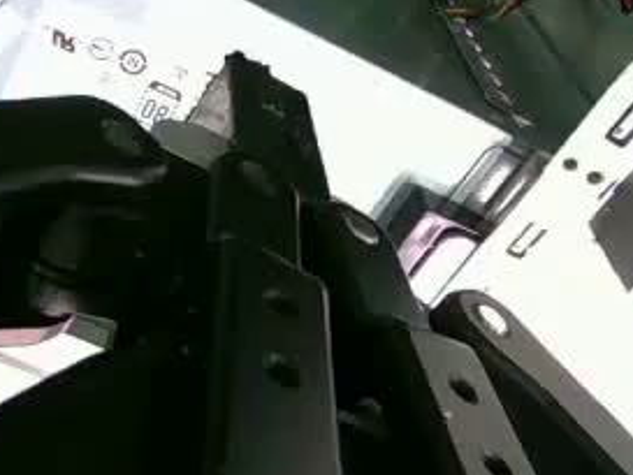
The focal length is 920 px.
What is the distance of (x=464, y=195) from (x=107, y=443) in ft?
0.57

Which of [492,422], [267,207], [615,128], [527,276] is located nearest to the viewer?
[492,422]

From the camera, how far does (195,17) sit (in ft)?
0.68

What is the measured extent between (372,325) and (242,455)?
0.04 metres

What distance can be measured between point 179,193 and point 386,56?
12.5 centimetres

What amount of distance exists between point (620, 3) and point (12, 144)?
187mm

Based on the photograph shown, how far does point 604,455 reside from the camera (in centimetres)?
10.4

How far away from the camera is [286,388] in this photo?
0.270 feet

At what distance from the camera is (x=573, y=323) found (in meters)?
0.48

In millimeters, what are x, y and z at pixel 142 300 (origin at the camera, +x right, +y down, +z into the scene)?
(-22, 8, 114)

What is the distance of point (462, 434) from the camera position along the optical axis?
89mm

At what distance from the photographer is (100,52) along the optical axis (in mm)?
211

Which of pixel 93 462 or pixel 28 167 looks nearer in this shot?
pixel 93 462

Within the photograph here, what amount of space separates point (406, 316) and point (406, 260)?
12.9cm

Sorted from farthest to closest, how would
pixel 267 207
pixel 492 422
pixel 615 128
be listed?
pixel 615 128 → pixel 267 207 → pixel 492 422

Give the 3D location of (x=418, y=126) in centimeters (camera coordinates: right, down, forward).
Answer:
(2.4, -2.8, 23.0)

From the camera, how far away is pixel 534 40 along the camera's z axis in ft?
0.94

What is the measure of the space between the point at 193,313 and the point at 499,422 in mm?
32

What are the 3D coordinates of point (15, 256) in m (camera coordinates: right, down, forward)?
(-0.036, 0.002, 0.105)

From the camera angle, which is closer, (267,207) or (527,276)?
(267,207)

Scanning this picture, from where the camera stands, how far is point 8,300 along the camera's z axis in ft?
0.36

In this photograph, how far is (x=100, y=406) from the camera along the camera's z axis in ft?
0.27

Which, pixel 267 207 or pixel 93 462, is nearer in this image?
pixel 93 462
